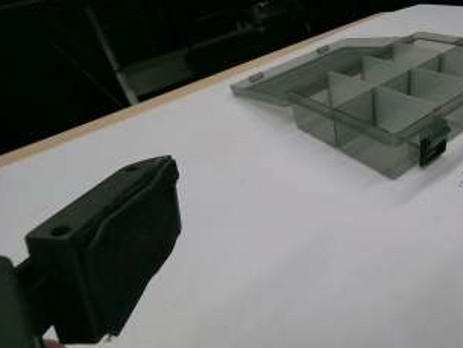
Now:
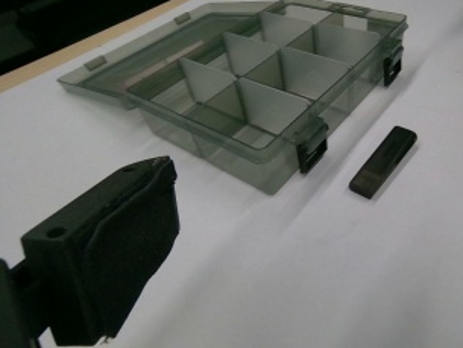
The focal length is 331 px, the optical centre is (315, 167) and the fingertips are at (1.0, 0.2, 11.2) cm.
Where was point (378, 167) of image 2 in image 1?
out of view
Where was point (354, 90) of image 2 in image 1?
out of view
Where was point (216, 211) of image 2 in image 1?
[345, 186]
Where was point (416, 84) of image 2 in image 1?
out of view
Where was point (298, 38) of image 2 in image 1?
[426, 62]
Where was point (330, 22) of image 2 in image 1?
[456, 51]
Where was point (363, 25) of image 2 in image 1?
out of view
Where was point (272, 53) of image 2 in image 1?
[404, 72]
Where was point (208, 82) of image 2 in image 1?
[348, 91]
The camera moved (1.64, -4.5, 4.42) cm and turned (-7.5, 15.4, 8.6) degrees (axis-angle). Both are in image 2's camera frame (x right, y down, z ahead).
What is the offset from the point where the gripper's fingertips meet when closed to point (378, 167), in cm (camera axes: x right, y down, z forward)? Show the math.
Match in image 1: out of view, so can't triangulate
Depth by eye ≈ 21.0 cm
Right of the camera = (x - centre x) · depth / focal length = (378 - 315) · 21.0 / 331 = 4.0 cm
Down from the camera = (y - centre y) · depth / focal length = (167 - 167) · 21.0 / 331 = 0.0 cm
From the fingertips = (right, down, depth) - fingertips = (4.0, 0.0, 21.0) - (1.0, 0.2, 11.2) = (3.0, -0.2, 9.8) cm
Would closing now pinch that exact spot? no
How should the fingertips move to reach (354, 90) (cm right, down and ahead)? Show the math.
Match in image 1: out of view, so can't triangulate
Depth by eye ≈ 24.9 cm
Right of the camera = (x - centre x) · depth / focal length = (354 - 315) · 24.9 / 331 = 2.9 cm
Down from the camera = (y - centre y) · depth / focal length = (90 - 167) · 24.9 / 331 = -5.8 cm
From the fingertips = (right, down, depth) - fingertips = (2.9, -5.8, 24.9) - (1.0, 0.2, 11.2) = (1.9, -6.0, 13.7) cm
Would closing now pinch that exact spot? no
